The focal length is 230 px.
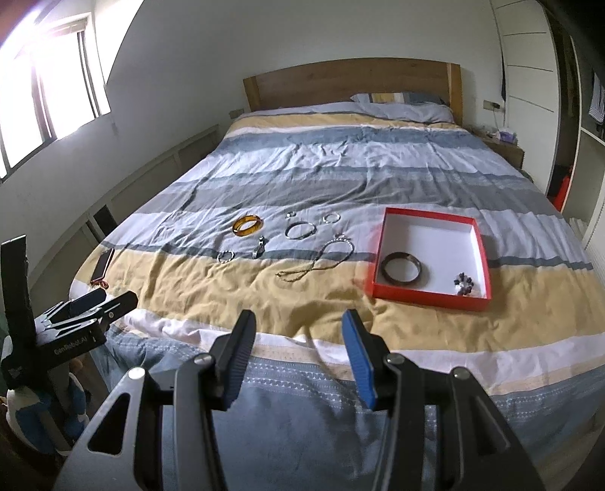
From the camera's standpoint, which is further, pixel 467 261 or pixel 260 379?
pixel 467 261

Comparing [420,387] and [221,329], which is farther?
[221,329]

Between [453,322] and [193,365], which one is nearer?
[193,365]

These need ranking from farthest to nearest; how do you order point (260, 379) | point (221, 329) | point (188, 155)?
1. point (188, 155)
2. point (221, 329)
3. point (260, 379)

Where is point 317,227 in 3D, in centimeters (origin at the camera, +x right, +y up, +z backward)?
(4.1, 6.0, -52.2)

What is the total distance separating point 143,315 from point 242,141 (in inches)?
50.12

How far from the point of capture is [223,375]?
0.07m

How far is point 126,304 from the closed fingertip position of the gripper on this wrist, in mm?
168

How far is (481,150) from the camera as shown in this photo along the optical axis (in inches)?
30.14

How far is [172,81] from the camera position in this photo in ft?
4.42

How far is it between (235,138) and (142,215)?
899mm

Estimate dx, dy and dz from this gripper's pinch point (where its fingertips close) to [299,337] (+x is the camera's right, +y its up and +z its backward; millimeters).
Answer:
(0, -84, -196)

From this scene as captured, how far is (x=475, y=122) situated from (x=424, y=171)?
61.14 inches

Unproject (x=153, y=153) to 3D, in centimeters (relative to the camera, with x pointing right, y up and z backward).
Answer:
(-112.6, 78.3, -141.0)

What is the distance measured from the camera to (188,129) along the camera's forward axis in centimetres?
170.5

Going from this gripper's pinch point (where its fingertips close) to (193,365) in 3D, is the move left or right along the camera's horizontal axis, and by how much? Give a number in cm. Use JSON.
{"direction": "left", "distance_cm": 3.8}

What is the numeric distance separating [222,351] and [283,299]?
0.30 m

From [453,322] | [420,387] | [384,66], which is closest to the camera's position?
[420,387]

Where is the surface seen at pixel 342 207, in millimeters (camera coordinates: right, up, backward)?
(107, 117, -568)

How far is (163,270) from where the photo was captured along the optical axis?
1.672 ft

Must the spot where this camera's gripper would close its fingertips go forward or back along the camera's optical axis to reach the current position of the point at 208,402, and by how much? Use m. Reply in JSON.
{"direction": "back", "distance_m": 0.071}

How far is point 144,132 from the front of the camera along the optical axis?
4.189 ft

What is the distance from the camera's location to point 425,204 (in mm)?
508

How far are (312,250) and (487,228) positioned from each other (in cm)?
41.5

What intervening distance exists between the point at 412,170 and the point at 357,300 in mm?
546

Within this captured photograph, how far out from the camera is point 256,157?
3.367 ft

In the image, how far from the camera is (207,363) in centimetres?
7.0
